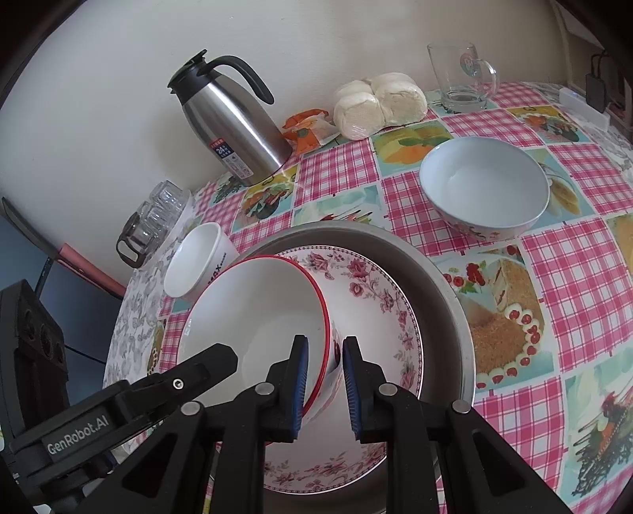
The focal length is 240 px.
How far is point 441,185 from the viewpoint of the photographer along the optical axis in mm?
184

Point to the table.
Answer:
(574, 277)

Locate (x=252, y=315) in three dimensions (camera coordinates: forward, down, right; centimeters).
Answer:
(18.1, 2.8, -5.3)

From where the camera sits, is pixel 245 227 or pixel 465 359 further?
pixel 245 227

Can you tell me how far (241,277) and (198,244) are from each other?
0.21 m

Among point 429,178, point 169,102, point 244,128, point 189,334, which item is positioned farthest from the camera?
point 169,102

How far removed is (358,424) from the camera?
0.07 meters

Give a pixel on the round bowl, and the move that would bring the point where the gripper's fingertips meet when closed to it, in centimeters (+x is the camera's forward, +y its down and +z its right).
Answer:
(485, 190), offset (4.4, -11.7, 14.8)

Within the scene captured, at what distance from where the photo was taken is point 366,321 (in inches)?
6.59

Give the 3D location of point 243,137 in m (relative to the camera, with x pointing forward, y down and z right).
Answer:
(0.350, -0.242, -0.133)

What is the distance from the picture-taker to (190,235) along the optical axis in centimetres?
32.0

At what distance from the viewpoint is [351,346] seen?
0.356ft

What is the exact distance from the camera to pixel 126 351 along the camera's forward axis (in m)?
0.41

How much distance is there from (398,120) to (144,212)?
0.62 m

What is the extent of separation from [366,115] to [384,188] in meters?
0.14

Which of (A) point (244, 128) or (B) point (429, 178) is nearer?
(B) point (429, 178)

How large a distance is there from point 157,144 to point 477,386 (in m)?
0.81

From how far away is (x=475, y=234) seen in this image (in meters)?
0.15

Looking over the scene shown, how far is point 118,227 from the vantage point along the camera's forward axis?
0.76 m

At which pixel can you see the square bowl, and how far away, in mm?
(194, 261), 335 mm
